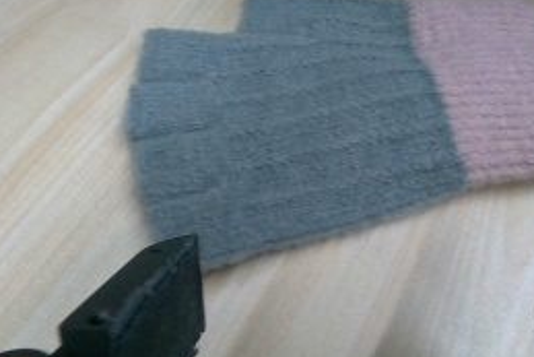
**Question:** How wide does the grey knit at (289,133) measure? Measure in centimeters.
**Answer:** roughly 10.3 cm

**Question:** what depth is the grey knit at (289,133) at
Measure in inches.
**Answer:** Roughly 5.7 in from the viewpoint.

